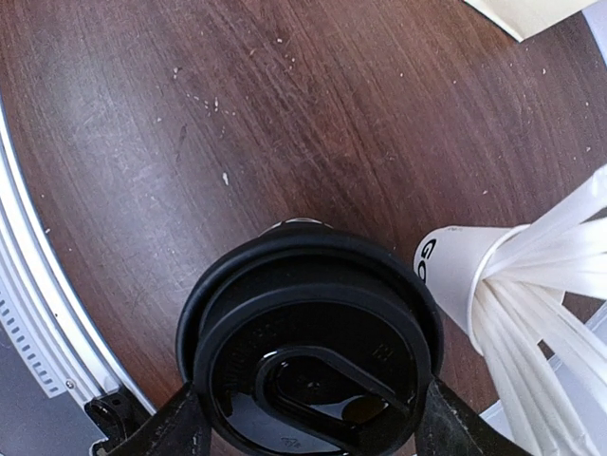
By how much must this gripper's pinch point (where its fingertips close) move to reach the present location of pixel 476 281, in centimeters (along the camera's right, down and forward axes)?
(9.1, -2.4, 6.8)

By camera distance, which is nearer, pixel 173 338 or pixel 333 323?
pixel 333 323

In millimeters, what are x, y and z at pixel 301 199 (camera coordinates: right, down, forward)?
(-6, -21, 255)

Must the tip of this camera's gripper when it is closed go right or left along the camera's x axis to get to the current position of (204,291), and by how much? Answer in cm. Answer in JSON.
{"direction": "left", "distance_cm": 3.3}

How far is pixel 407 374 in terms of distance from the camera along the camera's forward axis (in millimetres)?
84

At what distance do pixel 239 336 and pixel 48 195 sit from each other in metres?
0.274

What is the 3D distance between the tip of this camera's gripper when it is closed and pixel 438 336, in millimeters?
44

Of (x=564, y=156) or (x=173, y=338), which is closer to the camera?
(x=173, y=338)

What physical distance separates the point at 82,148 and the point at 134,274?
0.122 meters

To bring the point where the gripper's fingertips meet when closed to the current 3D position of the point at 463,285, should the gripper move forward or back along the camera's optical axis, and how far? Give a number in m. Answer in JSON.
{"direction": "forward", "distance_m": 0.081}

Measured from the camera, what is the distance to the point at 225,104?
241 millimetres

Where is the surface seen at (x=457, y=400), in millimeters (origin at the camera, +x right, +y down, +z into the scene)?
(40, 47, 71)

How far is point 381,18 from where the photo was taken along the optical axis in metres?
0.245

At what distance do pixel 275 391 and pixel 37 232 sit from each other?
29.2 centimetres

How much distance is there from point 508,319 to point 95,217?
31.8cm

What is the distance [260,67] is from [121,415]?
36.1 cm

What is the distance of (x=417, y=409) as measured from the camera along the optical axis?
8.1 centimetres

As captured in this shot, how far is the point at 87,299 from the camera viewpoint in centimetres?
24.5

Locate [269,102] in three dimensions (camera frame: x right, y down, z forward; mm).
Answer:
(-31, -99, 245)

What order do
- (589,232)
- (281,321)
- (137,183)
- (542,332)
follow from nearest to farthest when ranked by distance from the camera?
1. (281,321)
2. (589,232)
3. (542,332)
4. (137,183)

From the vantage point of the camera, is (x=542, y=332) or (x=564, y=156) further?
(x=564, y=156)

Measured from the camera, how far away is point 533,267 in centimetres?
16.0

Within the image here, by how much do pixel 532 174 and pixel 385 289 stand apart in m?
0.294

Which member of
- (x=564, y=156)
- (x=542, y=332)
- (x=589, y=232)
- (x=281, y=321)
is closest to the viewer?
(x=281, y=321)

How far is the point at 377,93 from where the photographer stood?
25.2 cm

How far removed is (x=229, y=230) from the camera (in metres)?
0.252

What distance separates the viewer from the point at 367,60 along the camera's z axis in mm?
248
